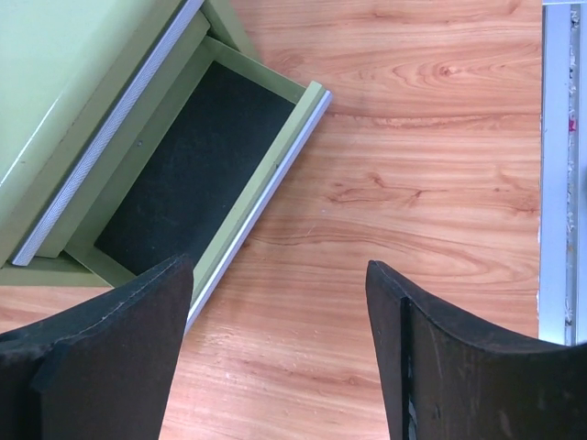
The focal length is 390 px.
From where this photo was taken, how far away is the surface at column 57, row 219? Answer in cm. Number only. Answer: 30.6
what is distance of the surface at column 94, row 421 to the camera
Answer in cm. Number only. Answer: 7.9
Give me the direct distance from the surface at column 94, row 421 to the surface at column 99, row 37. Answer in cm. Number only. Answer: 23.9
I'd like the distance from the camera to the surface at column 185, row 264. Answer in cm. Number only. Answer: 14.3
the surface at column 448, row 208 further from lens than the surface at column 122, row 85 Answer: Yes.
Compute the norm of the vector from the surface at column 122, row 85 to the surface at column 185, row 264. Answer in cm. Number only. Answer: 18.6
